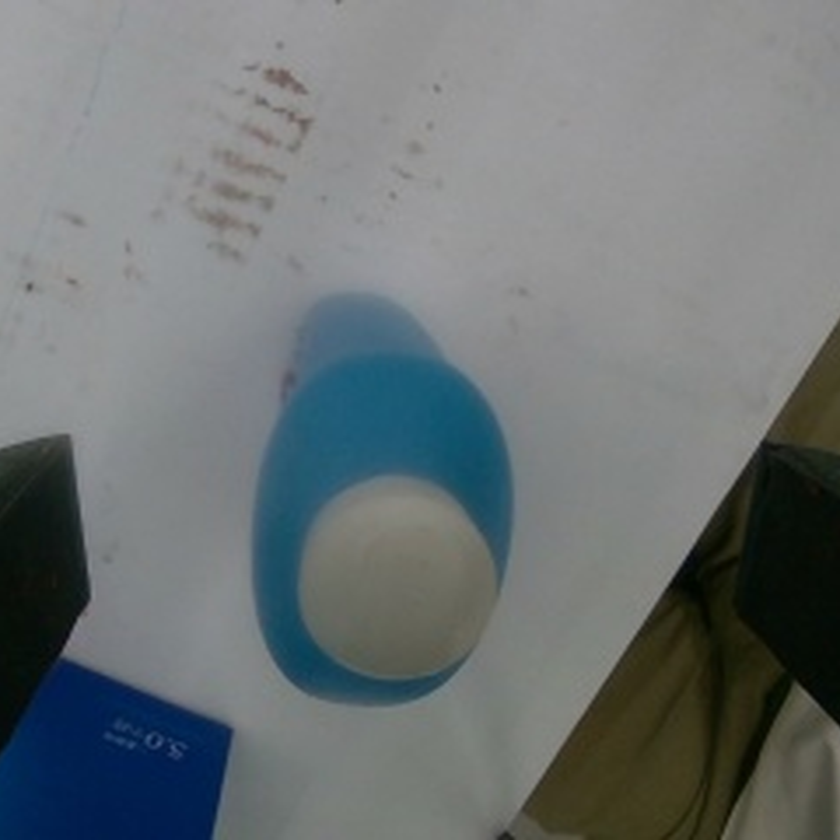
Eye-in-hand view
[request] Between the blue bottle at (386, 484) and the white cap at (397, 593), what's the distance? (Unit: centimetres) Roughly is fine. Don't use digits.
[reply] Two centimetres
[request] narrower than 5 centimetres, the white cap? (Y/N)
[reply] Y
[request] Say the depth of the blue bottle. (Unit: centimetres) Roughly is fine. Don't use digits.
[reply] Thirteen centimetres
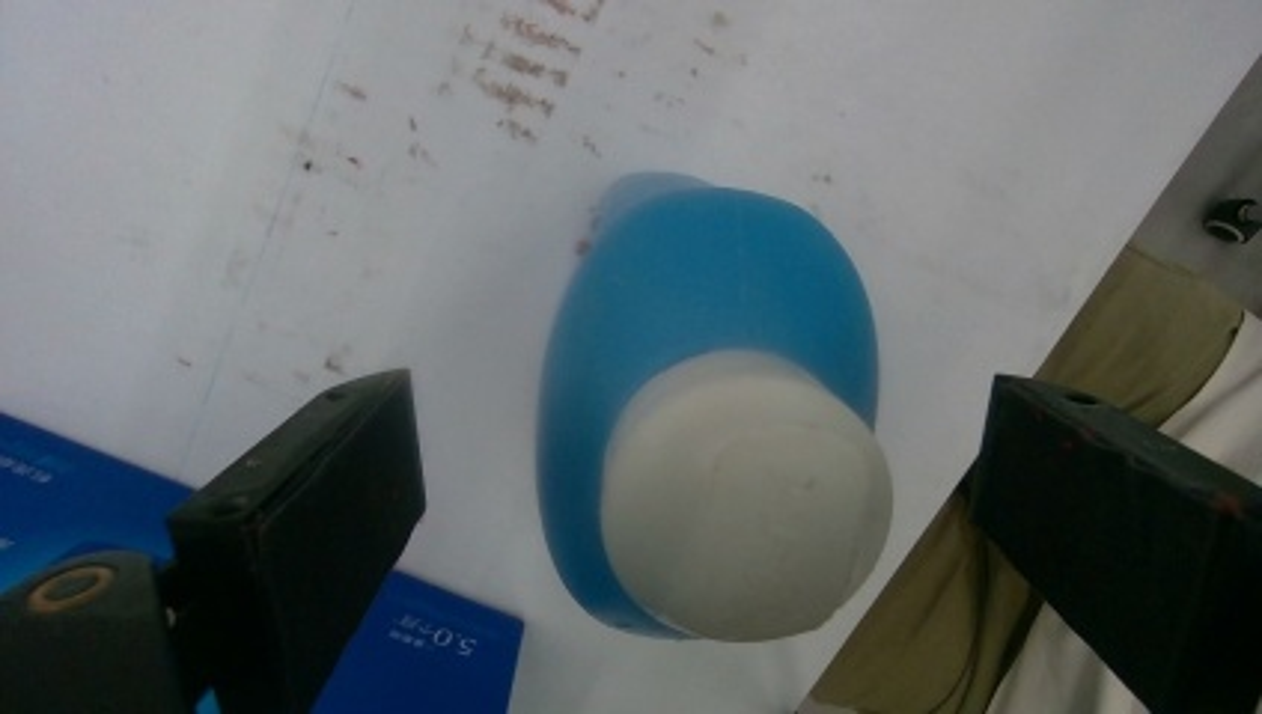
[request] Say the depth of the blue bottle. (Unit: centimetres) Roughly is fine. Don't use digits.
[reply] Six centimetres
